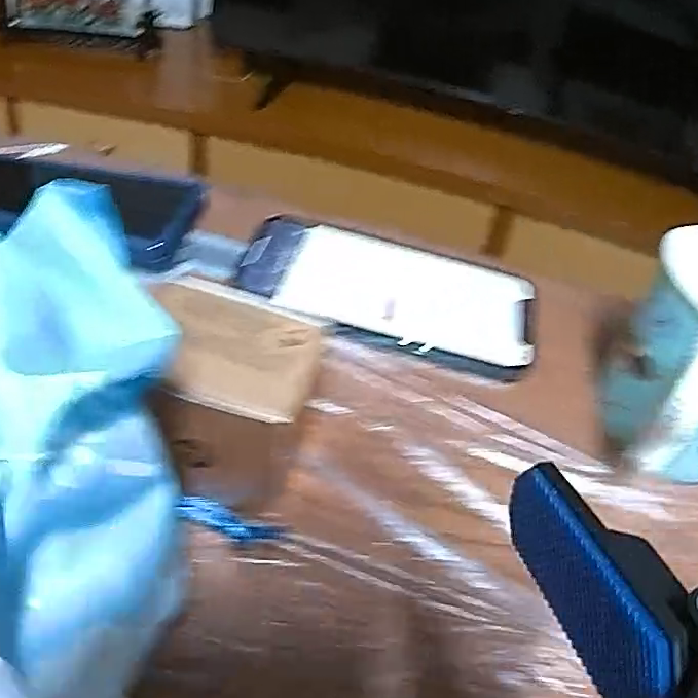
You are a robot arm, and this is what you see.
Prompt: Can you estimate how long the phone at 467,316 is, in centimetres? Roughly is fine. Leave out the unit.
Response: 15

